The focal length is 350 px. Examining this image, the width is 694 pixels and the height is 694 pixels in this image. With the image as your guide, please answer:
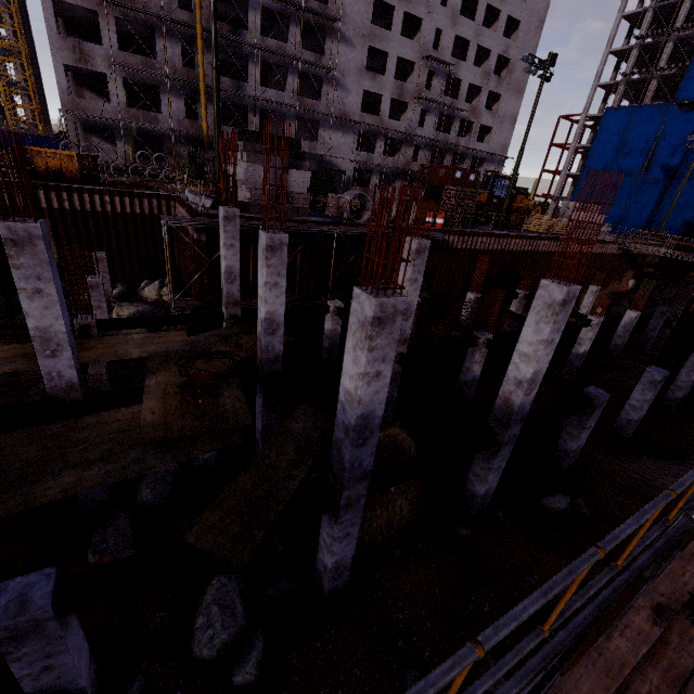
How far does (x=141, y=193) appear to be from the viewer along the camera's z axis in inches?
842

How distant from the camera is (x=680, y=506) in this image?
197cm

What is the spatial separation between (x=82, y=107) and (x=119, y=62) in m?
4.97

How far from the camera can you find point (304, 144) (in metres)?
39.4

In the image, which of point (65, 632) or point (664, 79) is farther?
point (664, 79)

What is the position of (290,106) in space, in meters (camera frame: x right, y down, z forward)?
(-5.99, -25.29, 36.53)

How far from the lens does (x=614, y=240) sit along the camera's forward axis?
3631cm

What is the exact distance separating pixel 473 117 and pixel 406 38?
1450 cm

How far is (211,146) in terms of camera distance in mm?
35219

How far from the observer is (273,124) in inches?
1638

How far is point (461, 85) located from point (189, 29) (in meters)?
33.4

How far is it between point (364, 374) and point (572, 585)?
4336 millimetres

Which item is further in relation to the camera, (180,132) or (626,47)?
(626,47)

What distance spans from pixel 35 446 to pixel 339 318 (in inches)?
464

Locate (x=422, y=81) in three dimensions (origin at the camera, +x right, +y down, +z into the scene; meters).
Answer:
(9.33, -32.81, 42.94)

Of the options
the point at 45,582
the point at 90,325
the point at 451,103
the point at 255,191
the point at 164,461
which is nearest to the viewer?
the point at 45,582

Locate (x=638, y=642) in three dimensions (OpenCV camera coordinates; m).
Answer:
(1.77, 1.80, 2.11)

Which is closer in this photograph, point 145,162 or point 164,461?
point 164,461

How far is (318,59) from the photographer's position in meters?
36.4

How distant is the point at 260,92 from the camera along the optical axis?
35250 mm

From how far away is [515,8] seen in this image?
147 feet

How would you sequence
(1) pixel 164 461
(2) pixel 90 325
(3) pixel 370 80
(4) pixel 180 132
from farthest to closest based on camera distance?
(3) pixel 370 80, (4) pixel 180 132, (2) pixel 90 325, (1) pixel 164 461

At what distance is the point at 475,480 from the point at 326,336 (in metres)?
9.92
